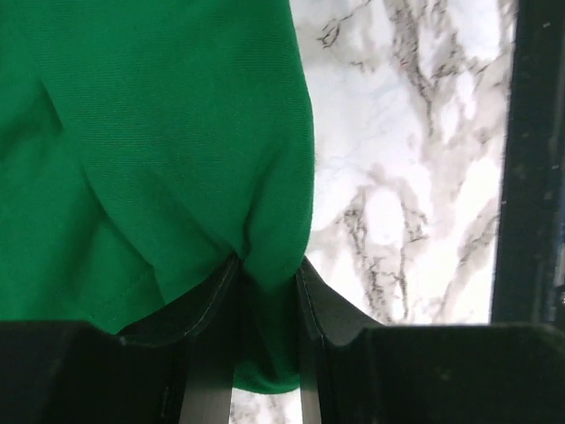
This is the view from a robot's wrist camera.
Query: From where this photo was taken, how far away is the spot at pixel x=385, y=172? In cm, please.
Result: ~19.4 cm
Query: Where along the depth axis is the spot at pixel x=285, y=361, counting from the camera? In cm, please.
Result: ~13.2 cm
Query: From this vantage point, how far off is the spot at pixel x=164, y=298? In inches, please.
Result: ~5.4 in
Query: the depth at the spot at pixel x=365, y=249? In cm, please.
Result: ~19.9 cm
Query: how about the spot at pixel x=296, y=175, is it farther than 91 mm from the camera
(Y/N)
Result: Y
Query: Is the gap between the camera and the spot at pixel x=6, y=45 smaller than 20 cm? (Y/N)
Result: Y
